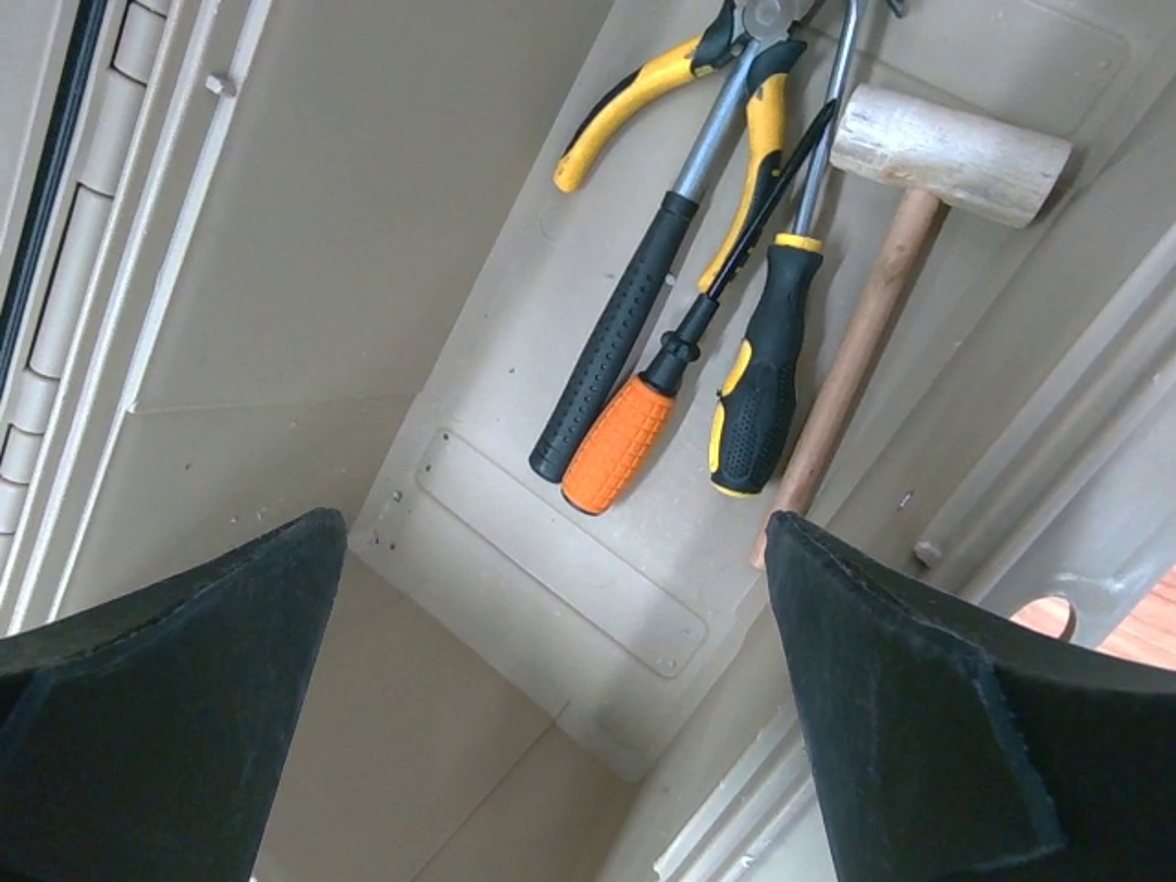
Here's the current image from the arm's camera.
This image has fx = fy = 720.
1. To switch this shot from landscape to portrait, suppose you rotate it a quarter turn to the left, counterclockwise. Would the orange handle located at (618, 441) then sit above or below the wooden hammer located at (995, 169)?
below
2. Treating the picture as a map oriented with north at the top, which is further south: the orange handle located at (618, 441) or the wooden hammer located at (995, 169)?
the orange handle
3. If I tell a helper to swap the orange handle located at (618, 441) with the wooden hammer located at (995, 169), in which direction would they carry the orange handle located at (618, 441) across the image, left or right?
right
